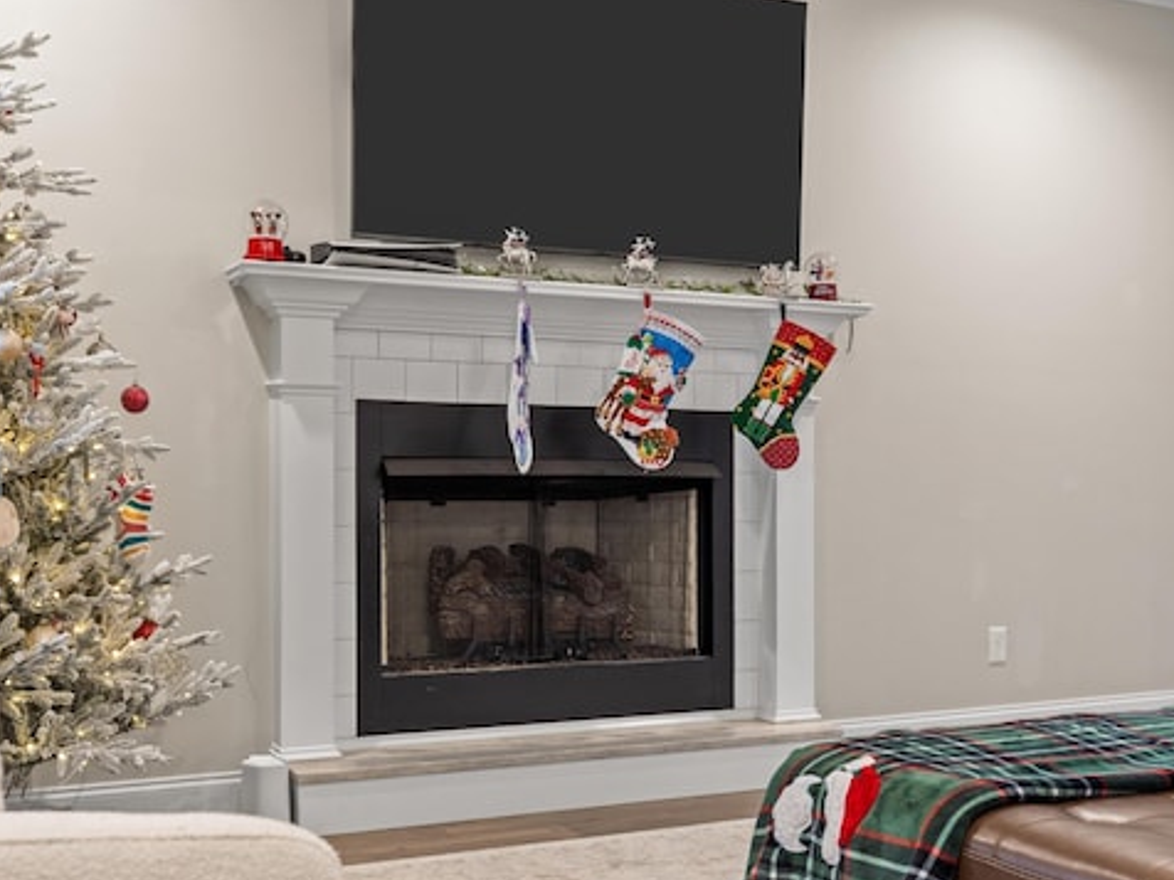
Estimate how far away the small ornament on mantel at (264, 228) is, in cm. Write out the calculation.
Edges: (264, 201), (264, 261)
True size ≈ 15.8 cm
Apparent size = 261 − 201 = 60 px
Focal length ≈ 1480 px
Distance = focal length × true size / apparent size = 1480 × 15.8 / 60 = 389.7 cm
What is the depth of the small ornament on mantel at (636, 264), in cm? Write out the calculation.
Edges: (641, 234), (642, 286)
True size ≈ 15.2 cm
Apparent size = √((642 − 641)² + (286 − 234)²) = 52 px
Distance = focal length × true size / apparent size = 1480 × 15.2 / 52 = 432.6 cm
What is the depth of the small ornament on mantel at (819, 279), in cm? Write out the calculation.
Edges: (821, 252), (821, 300)
True size ≈ 15.1 cm
Apparent size = 300 − 252 = 48 px
Distance = focal length × true size / apparent size = 1480 × 15.1 / 48 = 465.6 cm
